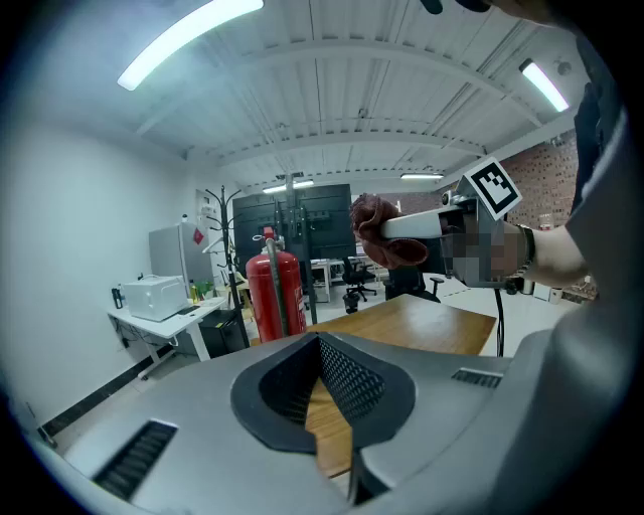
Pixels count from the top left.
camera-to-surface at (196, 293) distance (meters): 1.06
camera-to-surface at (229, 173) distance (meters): 2.78
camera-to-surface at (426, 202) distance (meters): 4.00
